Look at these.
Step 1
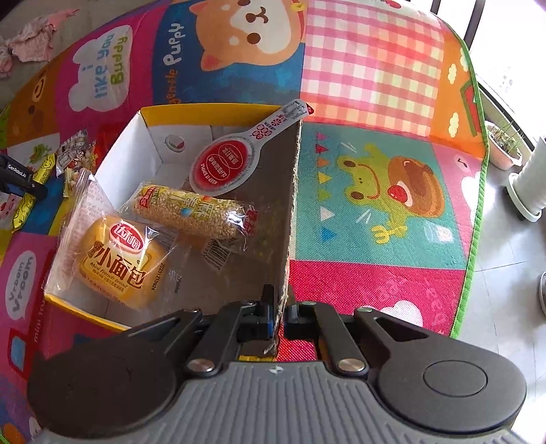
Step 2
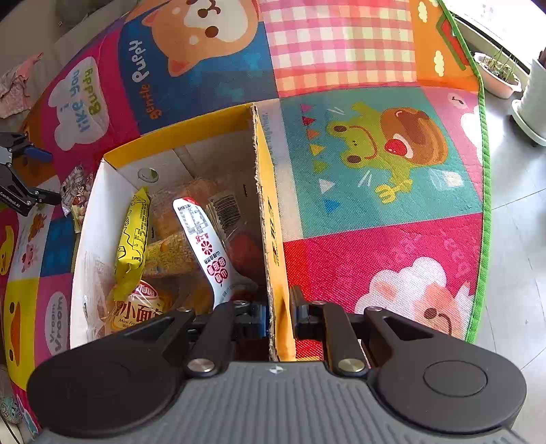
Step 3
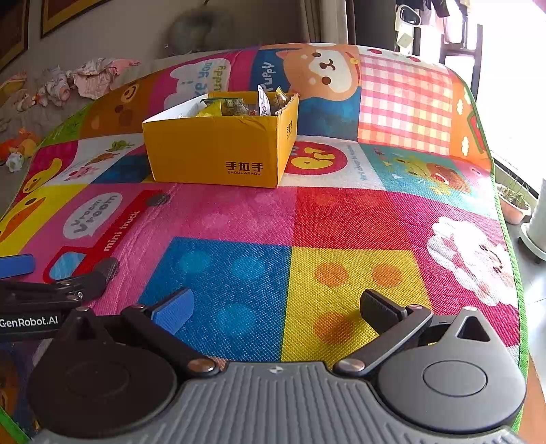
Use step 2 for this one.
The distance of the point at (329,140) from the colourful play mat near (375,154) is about 5.2 centimetres.
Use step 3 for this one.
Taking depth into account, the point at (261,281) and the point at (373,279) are 8.0 centimetres apart.
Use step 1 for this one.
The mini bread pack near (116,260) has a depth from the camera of 13.4 centimetres.
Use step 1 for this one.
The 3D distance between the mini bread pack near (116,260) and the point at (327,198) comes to 19.6 centimetres.
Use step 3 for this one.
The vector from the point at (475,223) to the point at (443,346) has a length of 25.2 centimetres.
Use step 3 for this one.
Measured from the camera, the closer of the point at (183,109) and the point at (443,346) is the point at (443,346).
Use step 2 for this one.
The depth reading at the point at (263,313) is 9.8 centimetres.
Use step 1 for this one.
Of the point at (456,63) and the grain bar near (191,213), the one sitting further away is the point at (456,63).
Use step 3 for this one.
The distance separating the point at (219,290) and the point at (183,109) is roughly 28.1 centimetres.
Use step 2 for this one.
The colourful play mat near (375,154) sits 23.9 centimetres from the camera.
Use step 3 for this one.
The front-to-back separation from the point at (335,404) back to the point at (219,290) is 12.2 centimetres.
